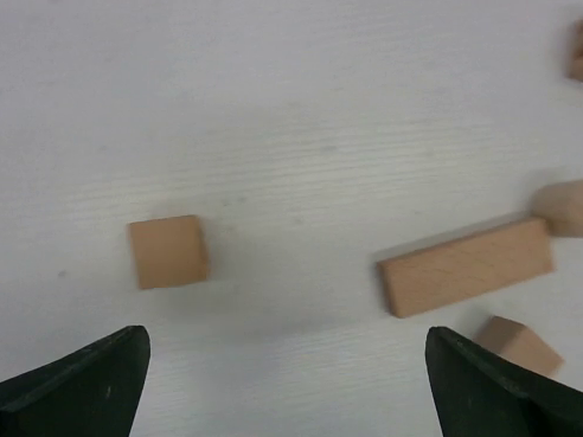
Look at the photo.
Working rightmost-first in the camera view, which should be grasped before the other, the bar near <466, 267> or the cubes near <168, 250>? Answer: the bar
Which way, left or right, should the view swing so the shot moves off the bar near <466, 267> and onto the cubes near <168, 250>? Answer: left
